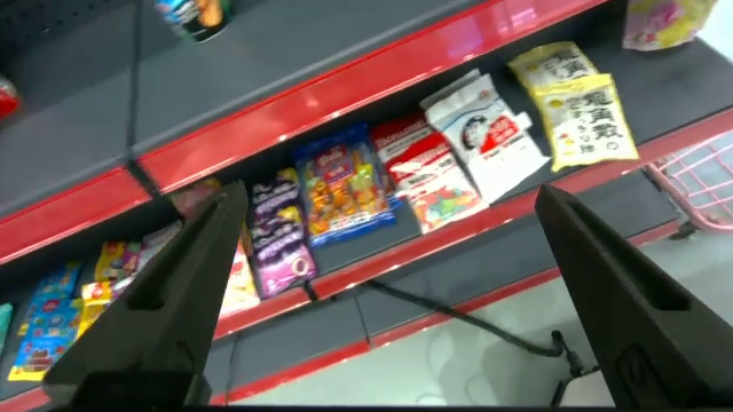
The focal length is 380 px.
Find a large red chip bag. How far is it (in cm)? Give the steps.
Pixel: (414, 148)
Opposite edges: (397, 186), (452, 155)
Apparent size = sqrt((452 - 397)^2 + (186 - 155)^2) = 63 px
True size: about 11.4 cm
Distance = focal length * true size / apparent size = 380 * 11.4 / 63 = 68.8 cm
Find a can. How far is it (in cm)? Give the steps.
Pixel: (195, 26)
Opposite edges: (166, 21), (228, 21)
Apparent size = 228 - 166 = 62 px
True size: about 6.1 cm
Distance = focal length * true size / apparent size = 380 * 6.1 / 62 = 37.4 cm
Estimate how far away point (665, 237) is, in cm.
105.6
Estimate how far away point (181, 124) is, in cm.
34.3
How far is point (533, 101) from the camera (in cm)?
74.3
